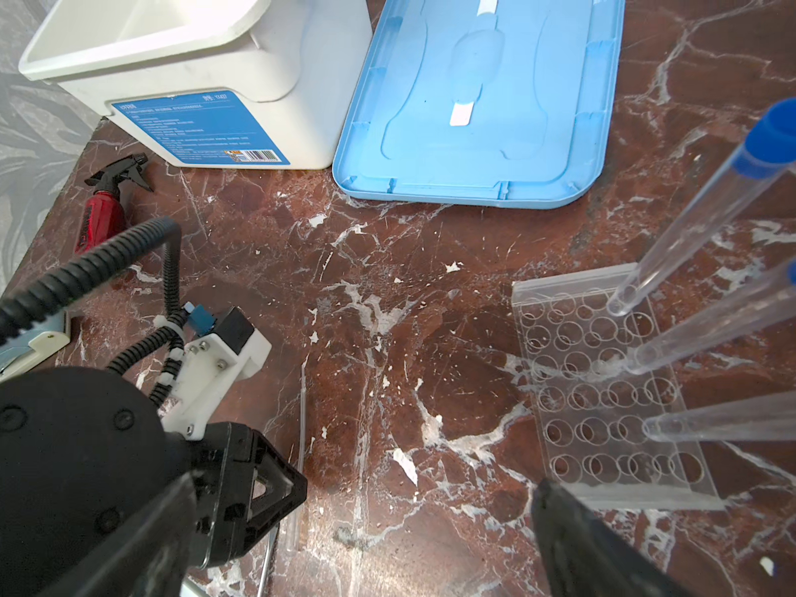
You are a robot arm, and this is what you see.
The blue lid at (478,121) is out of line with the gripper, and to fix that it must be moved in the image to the left.
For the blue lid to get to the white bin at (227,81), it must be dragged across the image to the left.
